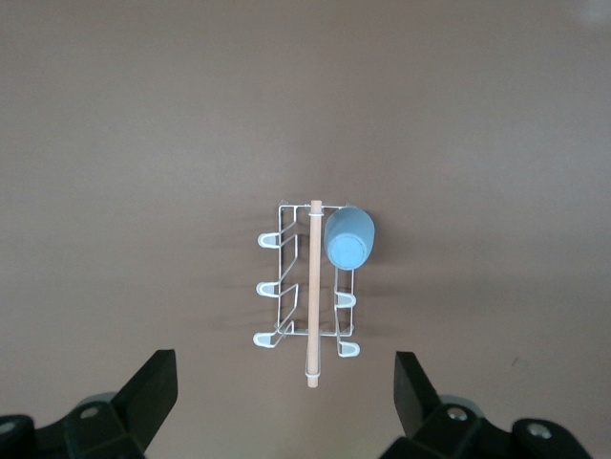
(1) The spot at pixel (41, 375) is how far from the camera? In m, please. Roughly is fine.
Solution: 0.70
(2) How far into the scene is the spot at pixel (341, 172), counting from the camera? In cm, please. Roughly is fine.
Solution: 64
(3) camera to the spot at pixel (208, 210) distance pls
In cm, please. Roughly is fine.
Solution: 65
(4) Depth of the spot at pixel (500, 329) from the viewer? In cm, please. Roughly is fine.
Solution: 65
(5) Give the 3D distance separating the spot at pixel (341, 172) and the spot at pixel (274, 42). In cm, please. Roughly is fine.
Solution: 24
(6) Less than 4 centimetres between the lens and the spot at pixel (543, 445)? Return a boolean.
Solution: false
